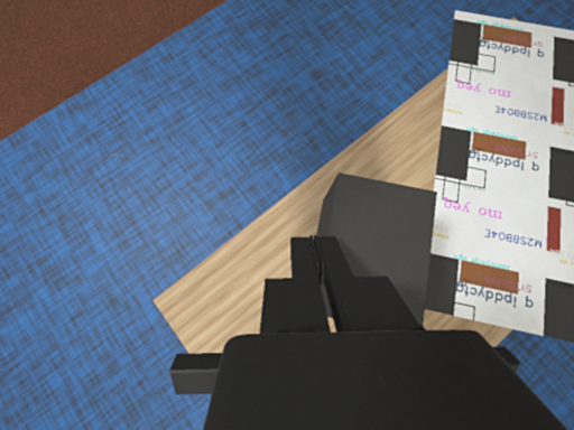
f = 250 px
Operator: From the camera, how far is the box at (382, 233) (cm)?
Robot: Roughly 14.7 cm.
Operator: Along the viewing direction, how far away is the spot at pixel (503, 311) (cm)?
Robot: Roughly 20.7 cm.
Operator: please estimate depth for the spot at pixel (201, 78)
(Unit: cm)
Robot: Roughly 24.7 cm.
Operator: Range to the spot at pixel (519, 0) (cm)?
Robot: Roughly 26.1 cm.
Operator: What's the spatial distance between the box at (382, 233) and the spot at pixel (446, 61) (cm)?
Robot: Roughly 21.7 cm.
